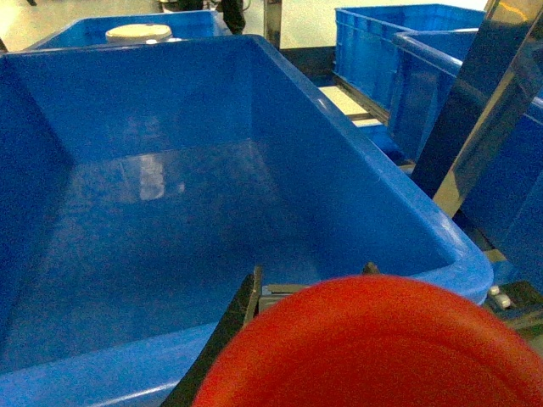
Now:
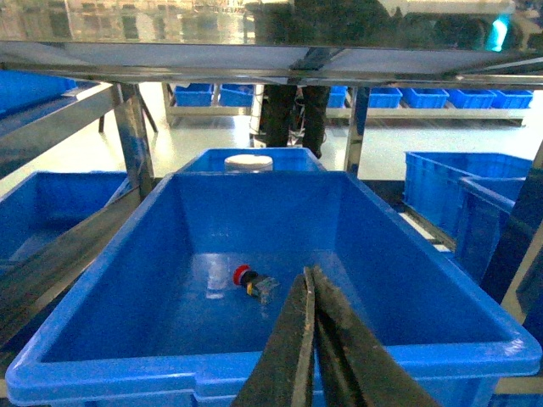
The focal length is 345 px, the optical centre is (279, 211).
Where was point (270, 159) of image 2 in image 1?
[167, 29]
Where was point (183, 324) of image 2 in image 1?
[60, 259]
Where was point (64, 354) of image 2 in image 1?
out of view
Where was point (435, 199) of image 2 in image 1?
[368, 66]
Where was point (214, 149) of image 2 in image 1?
[90, 19]
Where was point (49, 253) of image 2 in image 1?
out of view
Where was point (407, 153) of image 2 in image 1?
[337, 10]
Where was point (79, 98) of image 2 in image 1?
out of view
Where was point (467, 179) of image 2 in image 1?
[403, 35]
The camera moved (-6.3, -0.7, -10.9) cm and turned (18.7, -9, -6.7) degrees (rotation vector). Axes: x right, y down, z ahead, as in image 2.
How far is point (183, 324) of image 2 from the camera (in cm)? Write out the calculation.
Match in image 1: (60, 259)
Lens distortion: small
Without the rotation = (60, 259) rotated by (-18.7, 9, 6.7) degrees = (104, 350)
Shift in x = 104 - 183 = -79 px
Pixels from centre = 104 - 279 = -175 px
Depth = (focal length * move right - pixels from centre * move ahead) / shift = (345 * (-6.3) - (-175) * (-10.9)) / (-79) = (-2173.5 - 1907.5) / (-79) = -4081 / (-79) = 51.7 cm
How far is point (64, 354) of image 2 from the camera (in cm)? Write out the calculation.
Match in image 1: out of view, so can't triangulate
Estimated depth: about 24.3 cm
